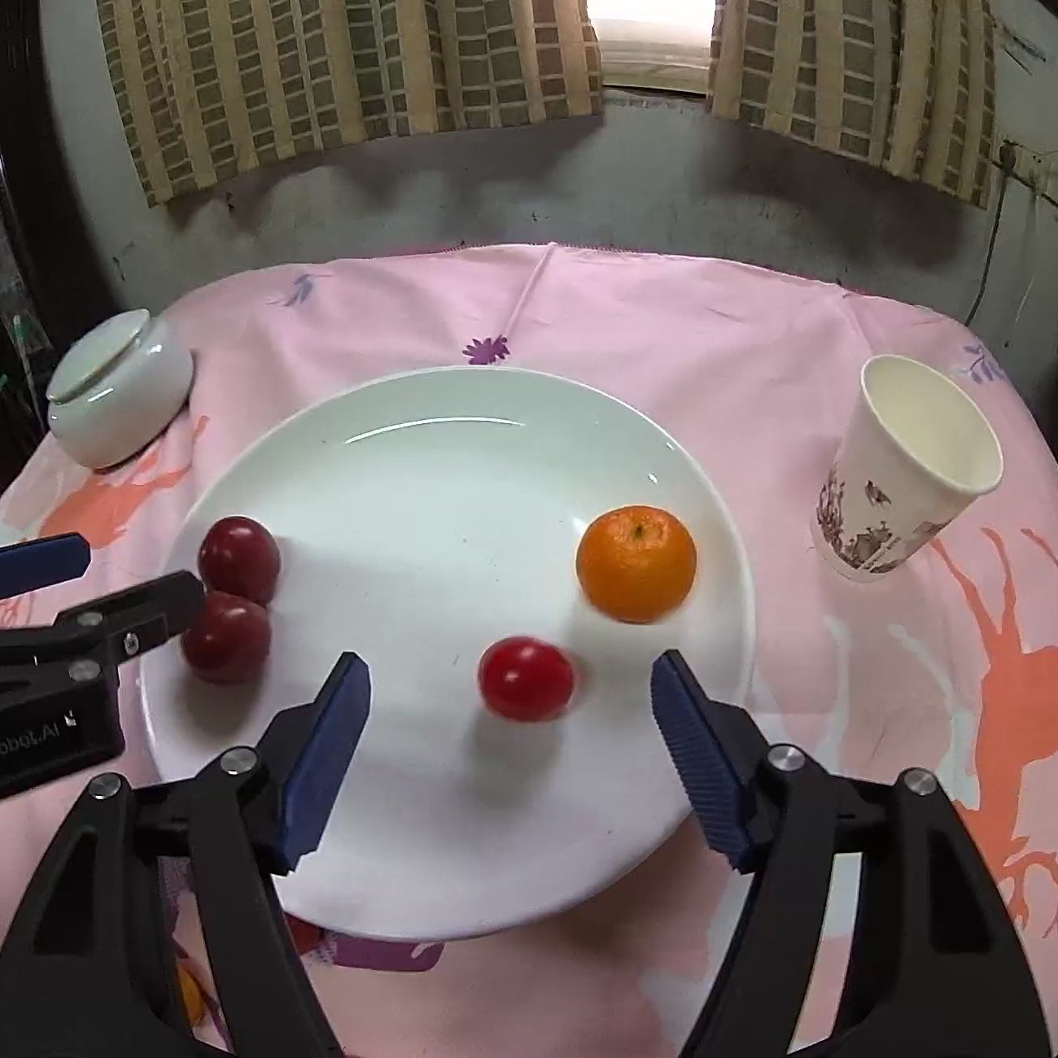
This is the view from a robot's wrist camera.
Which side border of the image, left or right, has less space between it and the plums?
left
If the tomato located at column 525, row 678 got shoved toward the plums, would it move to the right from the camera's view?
no
